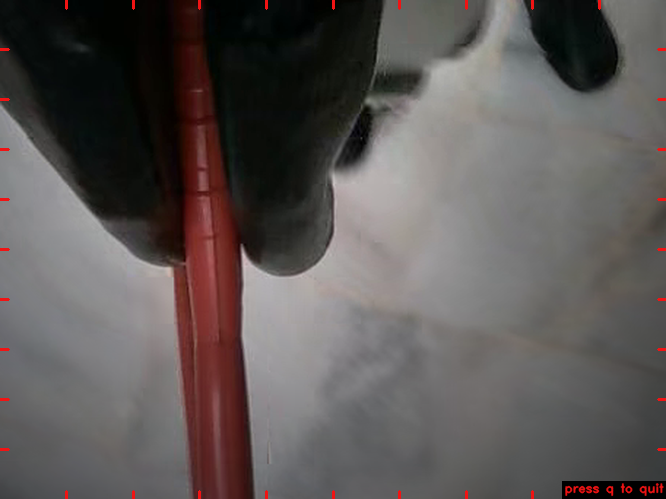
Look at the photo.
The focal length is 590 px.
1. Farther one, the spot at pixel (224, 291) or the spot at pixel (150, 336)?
The spot at pixel (150, 336).
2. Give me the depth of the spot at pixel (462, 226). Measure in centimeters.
62.9 cm.
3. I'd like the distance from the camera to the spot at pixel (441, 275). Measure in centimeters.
63.3 cm.
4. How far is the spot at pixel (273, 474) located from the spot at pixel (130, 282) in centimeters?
26.5 cm.
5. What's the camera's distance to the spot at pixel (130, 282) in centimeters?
63.6 cm.
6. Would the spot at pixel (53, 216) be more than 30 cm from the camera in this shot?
Yes.
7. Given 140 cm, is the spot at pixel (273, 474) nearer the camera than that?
Yes.
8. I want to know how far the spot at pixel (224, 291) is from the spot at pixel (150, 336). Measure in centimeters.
59.4 cm.
